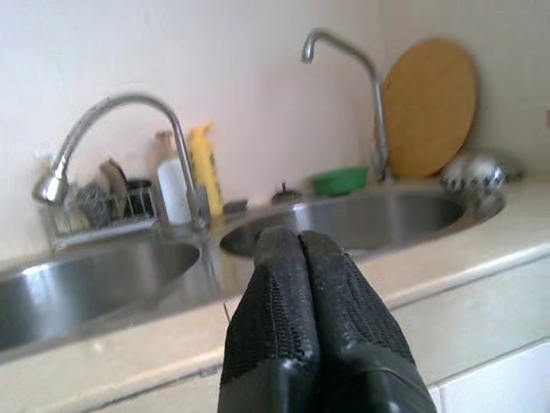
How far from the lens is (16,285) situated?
554 millimetres

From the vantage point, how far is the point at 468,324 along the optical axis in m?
0.267

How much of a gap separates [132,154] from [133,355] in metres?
0.550

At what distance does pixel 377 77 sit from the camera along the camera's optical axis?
75.7 cm

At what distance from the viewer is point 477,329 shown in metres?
0.269

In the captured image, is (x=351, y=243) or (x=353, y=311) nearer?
(x=353, y=311)

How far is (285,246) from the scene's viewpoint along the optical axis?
0.078 meters

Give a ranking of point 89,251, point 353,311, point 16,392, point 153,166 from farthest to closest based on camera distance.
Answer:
point 153,166
point 89,251
point 16,392
point 353,311

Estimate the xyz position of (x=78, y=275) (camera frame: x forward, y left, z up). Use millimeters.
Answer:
(602, 343, -120)

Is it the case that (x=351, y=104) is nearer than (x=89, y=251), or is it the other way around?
(x=89, y=251)

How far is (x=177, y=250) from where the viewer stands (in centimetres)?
59.1

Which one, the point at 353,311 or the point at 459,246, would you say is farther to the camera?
the point at 459,246

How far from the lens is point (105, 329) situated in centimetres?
28.5

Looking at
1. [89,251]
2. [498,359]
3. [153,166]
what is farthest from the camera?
[153,166]

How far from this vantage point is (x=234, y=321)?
0.068 m

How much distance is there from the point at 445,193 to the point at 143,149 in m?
0.576

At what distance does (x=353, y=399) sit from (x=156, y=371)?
7.62 inches

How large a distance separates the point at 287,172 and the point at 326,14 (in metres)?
0.377

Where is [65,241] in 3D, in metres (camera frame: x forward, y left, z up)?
(0.633, 0.385, -0.064)

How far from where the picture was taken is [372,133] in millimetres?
852

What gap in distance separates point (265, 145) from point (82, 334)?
1.882ft

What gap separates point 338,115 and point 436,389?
662 millimetres

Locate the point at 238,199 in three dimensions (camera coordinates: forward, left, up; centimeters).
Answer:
(78.4, 8.6, 1.6)
